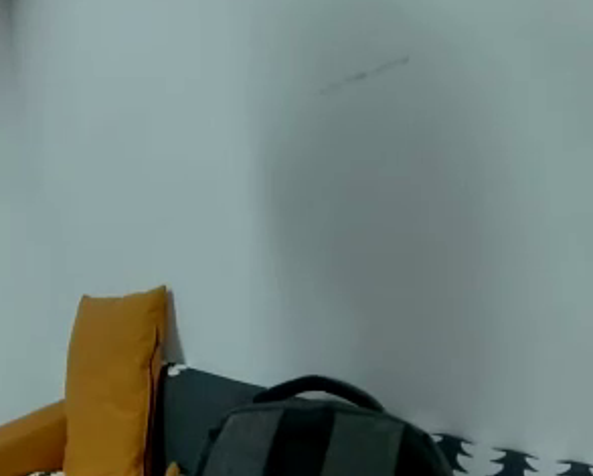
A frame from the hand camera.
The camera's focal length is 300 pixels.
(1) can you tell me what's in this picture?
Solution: a dark backpack and an orange cushion sit against a plain pale wall, with some black and white patterned fabric behind them.
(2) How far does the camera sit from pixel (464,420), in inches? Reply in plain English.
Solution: Roughly 10.5 inches.
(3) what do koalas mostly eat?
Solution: koalas mostly eat eucalyptus leaves.
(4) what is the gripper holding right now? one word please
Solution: nothing
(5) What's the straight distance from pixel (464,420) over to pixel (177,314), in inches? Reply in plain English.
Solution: ~19.2 inches
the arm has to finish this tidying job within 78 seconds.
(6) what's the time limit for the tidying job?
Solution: 78 seconds
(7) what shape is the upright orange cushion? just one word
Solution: rectangular
